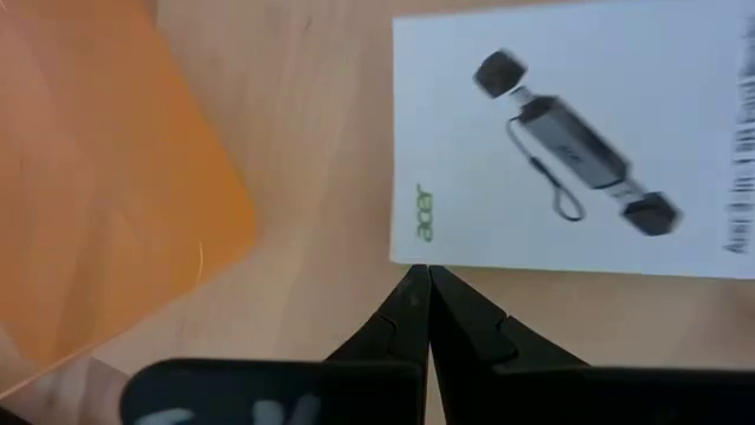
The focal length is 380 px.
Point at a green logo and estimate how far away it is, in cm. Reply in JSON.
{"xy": [422, 195], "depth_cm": 12.7}
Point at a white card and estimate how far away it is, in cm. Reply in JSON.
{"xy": [643, 63], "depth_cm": 11.1}
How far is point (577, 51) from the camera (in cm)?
11.4
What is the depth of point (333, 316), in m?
0.156
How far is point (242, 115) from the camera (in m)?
0.154
